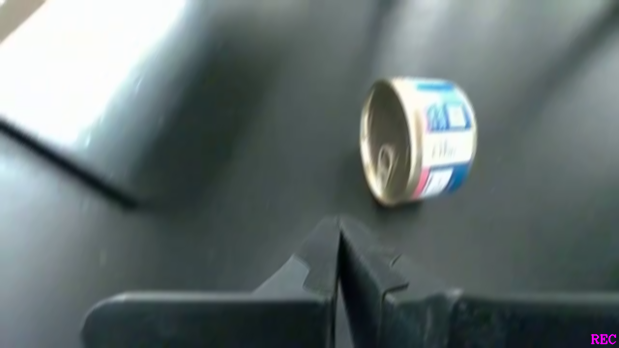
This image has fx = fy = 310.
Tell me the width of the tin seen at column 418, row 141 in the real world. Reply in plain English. From the image, the width of the tin seen at column 418, row 141 is estimated at 8.5 centimeters.
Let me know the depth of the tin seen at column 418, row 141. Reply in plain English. The distance from the camera to the tin seen at column 418, row 141 is 17.9 centimeters.
